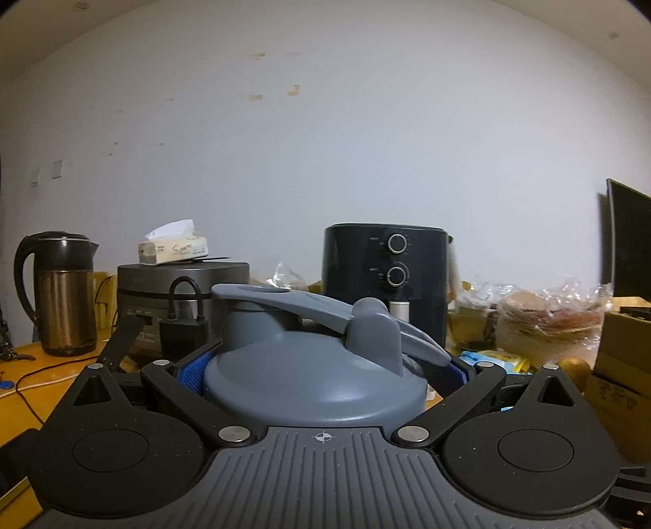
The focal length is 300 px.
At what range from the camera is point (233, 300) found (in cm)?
10.4

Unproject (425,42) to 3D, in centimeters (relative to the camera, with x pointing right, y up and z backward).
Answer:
(41.9, 94.4, -91.1)

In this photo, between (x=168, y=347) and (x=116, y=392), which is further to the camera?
(x=168, y=347)

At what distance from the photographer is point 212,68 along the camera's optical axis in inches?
36.96

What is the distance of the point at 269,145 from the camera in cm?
95.4

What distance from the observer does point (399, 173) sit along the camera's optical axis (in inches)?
37.33

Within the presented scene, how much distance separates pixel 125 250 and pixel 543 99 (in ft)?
6.120

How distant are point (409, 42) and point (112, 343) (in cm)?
134.2

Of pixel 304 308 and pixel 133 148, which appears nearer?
pixel 304 308

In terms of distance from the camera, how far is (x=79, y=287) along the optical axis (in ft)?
1.631

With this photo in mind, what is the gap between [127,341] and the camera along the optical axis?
352 mm

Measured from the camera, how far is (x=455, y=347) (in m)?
0.718

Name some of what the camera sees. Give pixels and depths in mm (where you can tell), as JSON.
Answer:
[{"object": "brown metal kettle", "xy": [58, 293]}, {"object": "boxy grey cooker", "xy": [183, 288], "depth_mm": 438}, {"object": "container", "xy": [313, 390], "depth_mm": 83}, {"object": "tissue pack", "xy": [173, 246], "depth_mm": 506}]

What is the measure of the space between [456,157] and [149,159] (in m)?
1.136

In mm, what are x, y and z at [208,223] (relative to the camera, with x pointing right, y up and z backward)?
(-387, 175, -971)

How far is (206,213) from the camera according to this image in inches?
38.16

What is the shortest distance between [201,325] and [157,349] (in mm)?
130

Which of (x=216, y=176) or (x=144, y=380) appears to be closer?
(x=144, y=380)
